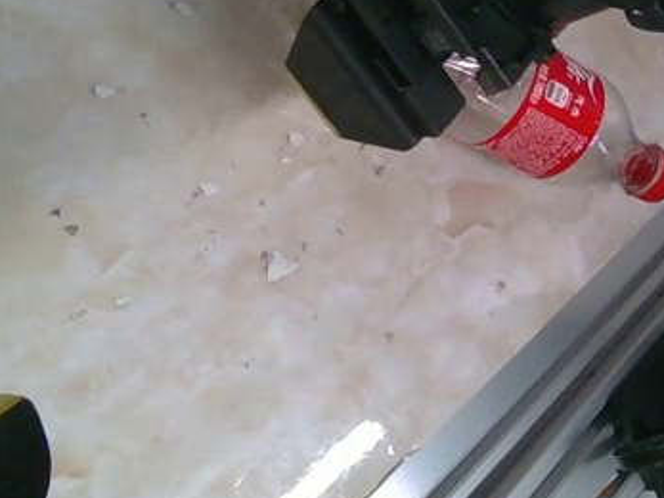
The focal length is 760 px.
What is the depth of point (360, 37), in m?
0.25
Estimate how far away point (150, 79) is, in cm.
30.1
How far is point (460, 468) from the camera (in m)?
0.34
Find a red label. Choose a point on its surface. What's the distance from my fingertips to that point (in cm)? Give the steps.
Where the fingertips would meet: pixel (418, 440), depth ≈ 9.4 cm
Red label: pixel (550, 131), depth ≈ 34.9 cm
Forward = object depth - fingertip depth = 34.9 - 9.4 = 25.5 cm
Right of the fingertips ≈ 6.3 cm
Down from the fingertips ≈ -5.0 cm
Total distance = sqrt(forward^2 + right^2 + down^2) = sqrt(25.5^2 + 6.3^2 + (-5.0)^2) = 26.7 cm
